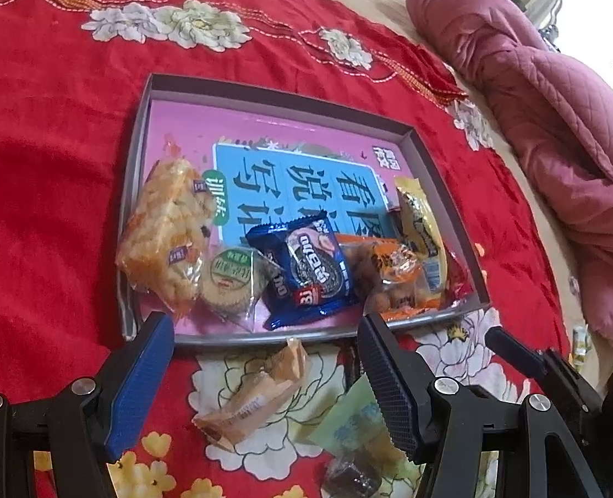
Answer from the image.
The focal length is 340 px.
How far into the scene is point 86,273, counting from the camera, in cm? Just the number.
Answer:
17.5
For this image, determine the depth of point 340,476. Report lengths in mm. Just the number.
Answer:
172
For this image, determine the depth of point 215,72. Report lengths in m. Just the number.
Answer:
0.314
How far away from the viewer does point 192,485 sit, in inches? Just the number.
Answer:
5.8
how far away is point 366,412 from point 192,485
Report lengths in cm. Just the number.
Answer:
11.5
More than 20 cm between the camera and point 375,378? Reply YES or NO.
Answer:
NO
